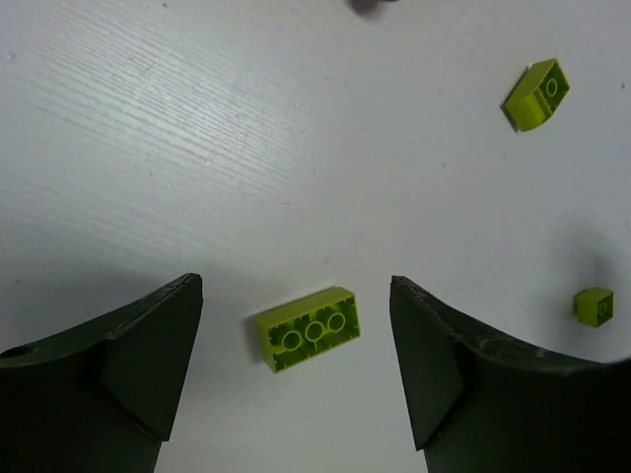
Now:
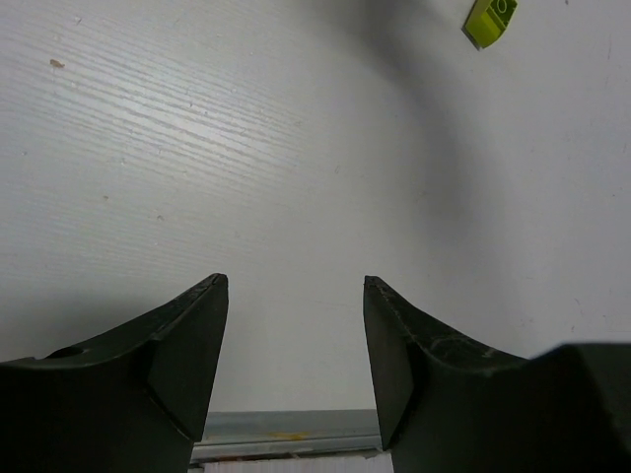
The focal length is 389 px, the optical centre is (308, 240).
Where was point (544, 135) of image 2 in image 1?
[575, 231]
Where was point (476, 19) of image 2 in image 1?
[520, 99]
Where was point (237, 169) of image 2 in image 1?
[199, 256]
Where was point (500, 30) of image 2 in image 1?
[545, 115]
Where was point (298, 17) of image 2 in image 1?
[305, 77]
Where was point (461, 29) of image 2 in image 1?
[500, 107]
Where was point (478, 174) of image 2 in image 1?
[493, 272]
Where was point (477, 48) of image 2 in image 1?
[515, 130]
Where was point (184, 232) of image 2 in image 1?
hidden
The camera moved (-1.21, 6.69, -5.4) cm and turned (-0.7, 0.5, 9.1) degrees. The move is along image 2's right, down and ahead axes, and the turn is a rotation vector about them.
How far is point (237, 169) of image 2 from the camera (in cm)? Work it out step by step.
Match in image 1: (199, 256)
Lens distortion: small
With the camera's turn undone = (199, 256) rotated by (0.7, -0.5, -9.1) degrees = (199, 269)
Shift in y = 269 - 169 = 100 px
Pixels from centre = 269 - 240 = 29 px
Depth = (focal length × move down - pixels from centre × move ahead) / shift = (389 × 6.69 - 29 × (-5.4)) / 100 = (2602.41 - (-156.6)) / 100 = 2759.01 / 100 = 27.6 cm
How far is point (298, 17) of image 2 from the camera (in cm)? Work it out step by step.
Match in image 1: (305, 77)
Lens distortion: small
With the camera's turn undone = (305, 77) rotated by (0.7, -0.5, -9.1) degrees = (275, 74)
Shift in y = 74 - 17 = 57 px
Pixels from centre = 74 - 240 = -166 px
Depth = (focal length × move down - pixels from centre × move ahead) / shift = (389 × 6.69 - (-166) × (-5.4)) / 57 = (2602.41 - 896.4) / 57 = 1706.01 / 57 = 29.9 cm
